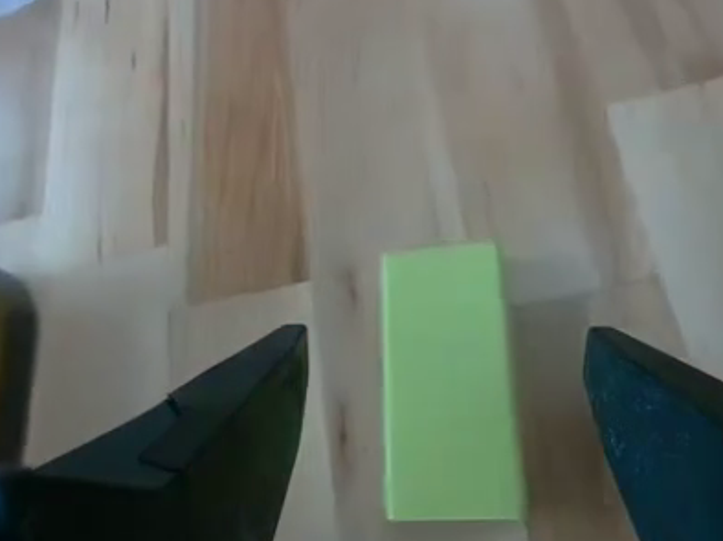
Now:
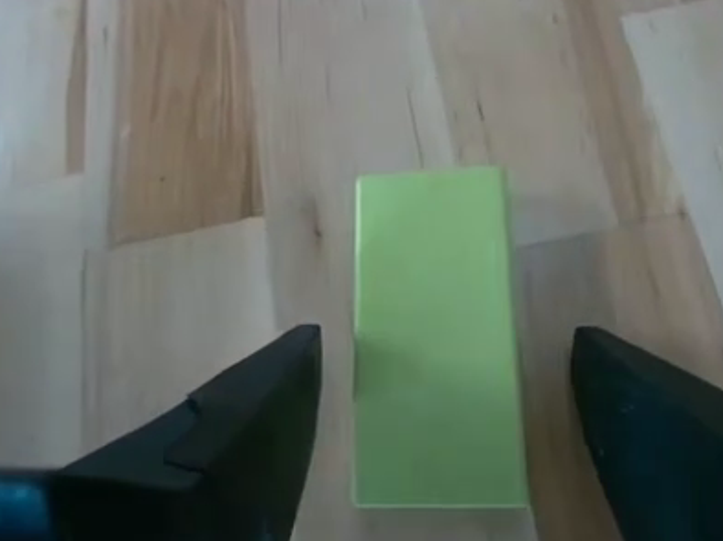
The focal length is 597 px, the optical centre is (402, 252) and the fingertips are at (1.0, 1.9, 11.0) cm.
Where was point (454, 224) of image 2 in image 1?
[459, 293]
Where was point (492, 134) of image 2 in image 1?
[493, 208]
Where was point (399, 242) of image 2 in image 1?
[417, 307]
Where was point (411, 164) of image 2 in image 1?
[429, 237]
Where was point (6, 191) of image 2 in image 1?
[109, 261]
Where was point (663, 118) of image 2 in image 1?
[640, 194]
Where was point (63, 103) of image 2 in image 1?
[150, 187]
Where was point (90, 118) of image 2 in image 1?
[172, 199]
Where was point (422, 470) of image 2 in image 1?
[436, 491]
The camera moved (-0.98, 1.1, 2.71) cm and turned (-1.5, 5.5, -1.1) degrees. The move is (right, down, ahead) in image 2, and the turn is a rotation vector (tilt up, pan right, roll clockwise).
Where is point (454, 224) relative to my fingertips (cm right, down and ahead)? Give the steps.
Same point in image 1: (459, 293)
Lens distortion: small
Corrected for the turn = (459, 293) rotated by (1.5, -5.5, 1.1) degrees = (401, 278)
Disparity in y = 278 − 224 = 54 px
Pixels from centre = 278 − 252 = 26 px
Depth = (focal length × move down − pixels from centre × move ahead) ÷ disparity = (597 × 1.1 − 26 × 2.71) ÷ 54 = (656.7 − 70.46) ÷ 54 = 586.24 ÷ 54 = 10.9 cm
Right of the camera = (x − centre x) × depth ÷ focal length = (454 − 402) × 10.9 ÷ 597 = 0.9 cm
Down from the camera = (y − centre y) × depth ÷ focal length = (224 − 252) × 10.9 ÷ 597 = -0.5 cm
Offset = (right, down, depth) − fingertips = (0.9, -0.5, 10.9) − (1.0, 1.9, 11.0) = (-0.1, -2.4, -0.1) cm
Between the fingers? no
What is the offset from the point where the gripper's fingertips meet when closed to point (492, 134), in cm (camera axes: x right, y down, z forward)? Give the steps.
Same point in image 1: (493, 208)
Lens distortion: small
Corrected for the turn = (493, 208) rotated by (1.5, -5.5, 1.1) degrees = (436, 194)
Disparity in y = 194 − 134 = 60 px
Pixels from centre = 194 − 252 = -58 px
Depth = (focal length × move down − pixels from centre × move ahead) ÷ disparity = (597 × 1.1 − (-58) × 2.71) ÷ 60 = (656.7 − (-157.18)) ÷ 60 = 813.88 ÷ 60 = 13.6 cm
Right of the camera = (x − centre x) × depth ÷ focal length = (492 − 402) × 13.6 ÷ 597 = 2.1 cm
Down from the camera = (y − centre y) × depth ÷ focal length = (134 − 252) × 13.6 ÷ 597 = -2.7 cm
Offset = (right, down, depth) − fingertips = (2.1, -2.7, 13.6) − (1.0, 1.9, 11.0) = (1.1, -4.6, 2.6) cm
Between the fingers? no
